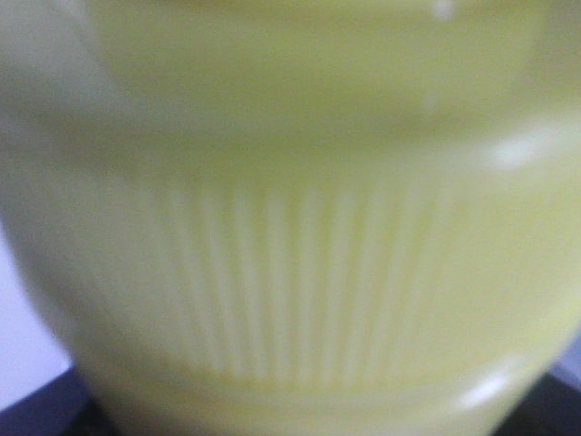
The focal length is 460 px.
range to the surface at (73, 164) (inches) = 5
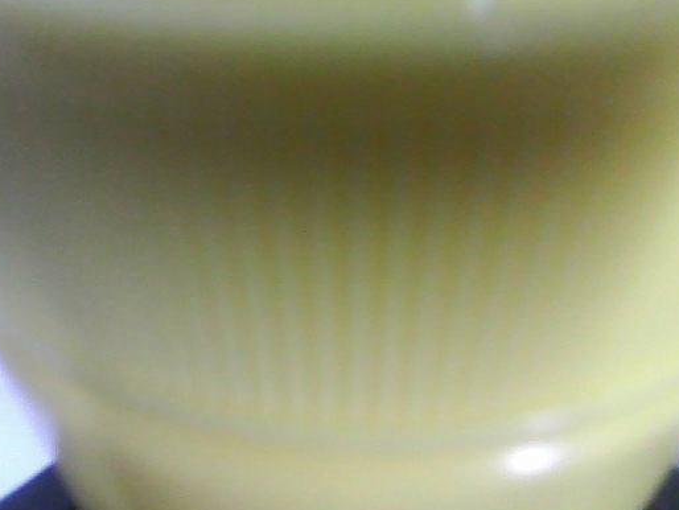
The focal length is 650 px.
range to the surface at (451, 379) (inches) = 4
